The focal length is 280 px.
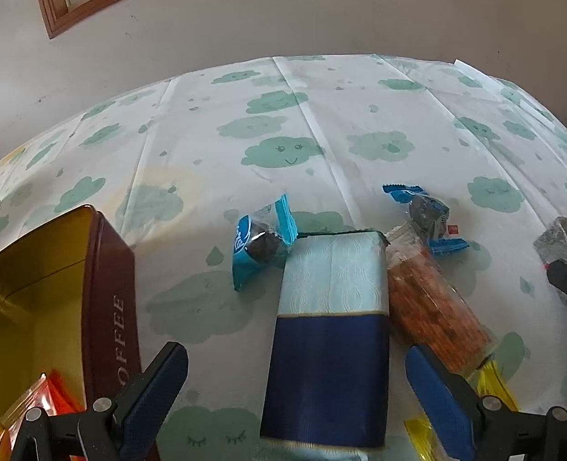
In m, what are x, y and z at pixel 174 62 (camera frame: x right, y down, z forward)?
(-0.417, -0.658, 0.884)

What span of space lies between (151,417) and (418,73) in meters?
0.50

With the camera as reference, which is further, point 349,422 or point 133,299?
point 133,299

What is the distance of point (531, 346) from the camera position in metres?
0.12

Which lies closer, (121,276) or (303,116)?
(121,276)

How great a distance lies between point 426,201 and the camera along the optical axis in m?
0.16

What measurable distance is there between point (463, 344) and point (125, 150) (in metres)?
0.34

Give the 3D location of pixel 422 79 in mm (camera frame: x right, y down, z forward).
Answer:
(205, -239, 346)

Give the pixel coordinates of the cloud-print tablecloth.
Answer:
[345,117]

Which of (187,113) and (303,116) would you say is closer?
(303,116)

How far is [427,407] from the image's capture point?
7.5cm

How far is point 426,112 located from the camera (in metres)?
0.28

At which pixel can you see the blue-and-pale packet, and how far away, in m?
(329, 344), 0.113 m

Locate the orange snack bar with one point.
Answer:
(436, 308)

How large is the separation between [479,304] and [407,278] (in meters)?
0.06

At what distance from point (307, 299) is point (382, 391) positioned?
5.6 centimetres

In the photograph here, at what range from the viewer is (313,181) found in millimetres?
207

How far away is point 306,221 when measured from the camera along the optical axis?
0.18 metres

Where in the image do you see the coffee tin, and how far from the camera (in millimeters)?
(110, 303), 125 millimeters

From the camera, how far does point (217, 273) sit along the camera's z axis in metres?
0.17

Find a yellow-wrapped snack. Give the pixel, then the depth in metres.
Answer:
[429,453], 0.087 metres

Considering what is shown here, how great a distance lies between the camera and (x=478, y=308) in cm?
13.7
